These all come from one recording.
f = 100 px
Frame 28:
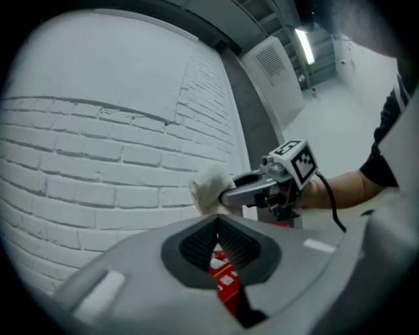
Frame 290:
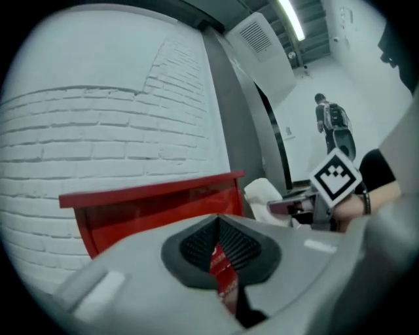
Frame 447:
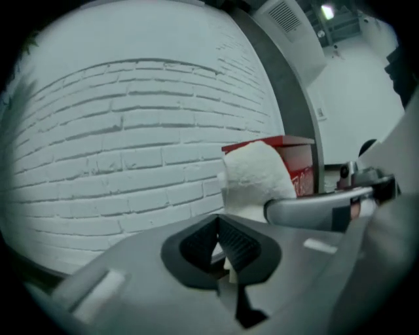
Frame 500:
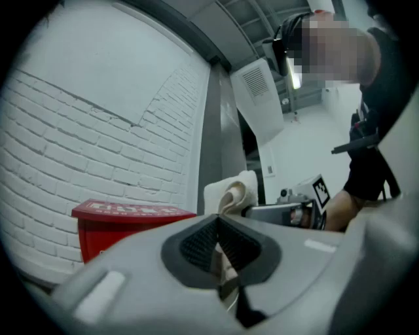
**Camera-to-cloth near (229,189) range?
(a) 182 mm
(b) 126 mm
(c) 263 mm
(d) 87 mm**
b

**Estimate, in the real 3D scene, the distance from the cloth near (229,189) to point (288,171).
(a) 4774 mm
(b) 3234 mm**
b

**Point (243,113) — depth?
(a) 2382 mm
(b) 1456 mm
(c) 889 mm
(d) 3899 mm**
a

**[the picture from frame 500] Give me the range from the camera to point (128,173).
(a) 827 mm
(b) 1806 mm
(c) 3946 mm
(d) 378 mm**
d

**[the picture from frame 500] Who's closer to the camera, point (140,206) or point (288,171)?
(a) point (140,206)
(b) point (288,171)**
a

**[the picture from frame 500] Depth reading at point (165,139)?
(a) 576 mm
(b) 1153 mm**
a

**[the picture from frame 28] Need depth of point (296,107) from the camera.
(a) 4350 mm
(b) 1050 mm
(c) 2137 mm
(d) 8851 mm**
c

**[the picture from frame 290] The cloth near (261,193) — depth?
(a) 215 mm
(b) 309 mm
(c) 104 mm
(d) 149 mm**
a

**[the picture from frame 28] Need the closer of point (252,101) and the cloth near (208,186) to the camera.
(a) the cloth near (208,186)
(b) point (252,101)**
a

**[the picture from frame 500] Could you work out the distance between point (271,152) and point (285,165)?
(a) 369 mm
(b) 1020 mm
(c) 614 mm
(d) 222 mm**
c

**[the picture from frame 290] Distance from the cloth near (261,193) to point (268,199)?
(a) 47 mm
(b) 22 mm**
b

